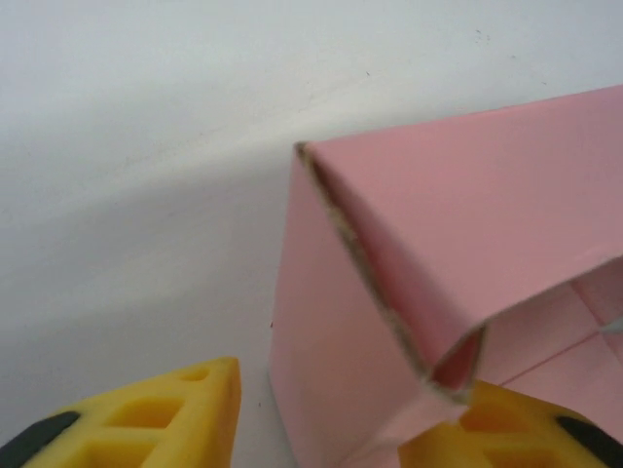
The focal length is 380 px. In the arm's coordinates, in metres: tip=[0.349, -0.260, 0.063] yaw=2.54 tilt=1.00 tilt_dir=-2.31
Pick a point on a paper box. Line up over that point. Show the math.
Paper box: pixel (467, 205)
Spot straight below the gripper: (316, 375)
Gap right in the picture: about 0.011 m
Gap up in the picture: about 0.015 m
Picture right, in the arm's axes = (cos(yaw), sin(yaw)) = (cos(2.54), sin(2.54)) = (-0.824, 0.566)
Picture up, in the arm's axes = (-sin(yaw), cos(yaw)) = (-0.566, -0.824)
Move = gap right * picture right + gap up * picture up = 0.011 * (-0.824, 0.566) + 0.015 * (-0.566, -0.824) = (-0.018, -0.006) m
New position = tip + move = (0.349, -0.260) + (-0.018, -0.006) = (0.331, -0.266) m
Length of the move = sqrt((-0.018)^2 + (-0.006)^2) = 0.019 m
Lined up to begin with (within 0.02 m)? 0.019 < 0.02, so yes
